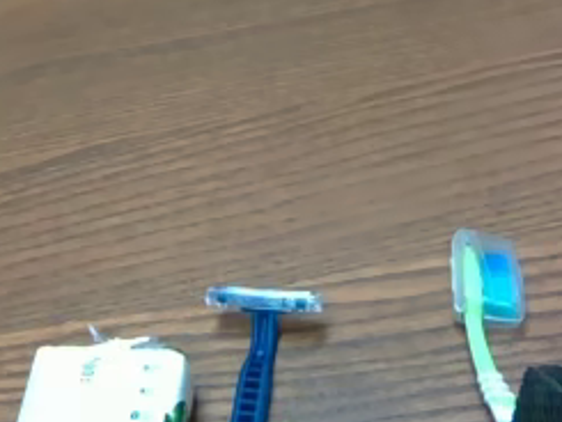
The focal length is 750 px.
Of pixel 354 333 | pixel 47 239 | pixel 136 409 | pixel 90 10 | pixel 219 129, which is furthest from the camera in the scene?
pixel 90 10

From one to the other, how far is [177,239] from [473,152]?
5.62 inches

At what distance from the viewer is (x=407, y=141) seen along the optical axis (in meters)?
0.374

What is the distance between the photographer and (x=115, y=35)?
0.483 m

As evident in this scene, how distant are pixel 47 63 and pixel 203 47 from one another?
4.16 inches

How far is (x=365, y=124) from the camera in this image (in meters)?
0.386

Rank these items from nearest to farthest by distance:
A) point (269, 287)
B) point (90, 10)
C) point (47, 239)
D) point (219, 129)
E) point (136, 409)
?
point (136, 409) < point (269, 287) < point (47, 239) < point (219, 129) < point (90, 10)

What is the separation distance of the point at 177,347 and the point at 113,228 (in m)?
0.079

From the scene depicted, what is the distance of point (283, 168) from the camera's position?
14.54 inches

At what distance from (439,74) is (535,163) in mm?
82

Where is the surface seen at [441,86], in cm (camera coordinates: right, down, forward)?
(8.2, -6.6, 40.4)

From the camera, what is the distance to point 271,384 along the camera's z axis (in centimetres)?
27.8

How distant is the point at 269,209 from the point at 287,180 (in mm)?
21

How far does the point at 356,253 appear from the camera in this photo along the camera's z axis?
12.83 inches

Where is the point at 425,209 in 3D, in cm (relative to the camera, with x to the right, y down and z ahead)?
(6.0, -0.1, 34.0)

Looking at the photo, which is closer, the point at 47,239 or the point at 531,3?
the point at 47,239

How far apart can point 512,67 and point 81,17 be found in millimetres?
286

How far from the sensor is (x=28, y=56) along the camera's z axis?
480 millimetres

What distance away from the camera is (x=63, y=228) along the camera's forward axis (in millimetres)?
354

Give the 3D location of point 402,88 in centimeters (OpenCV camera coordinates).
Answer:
(6.2, -6.6, 40.5)

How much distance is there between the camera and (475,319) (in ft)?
0.936

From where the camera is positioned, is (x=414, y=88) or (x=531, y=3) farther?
(x=531, y=3)

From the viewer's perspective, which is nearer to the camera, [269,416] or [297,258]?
[269,416]
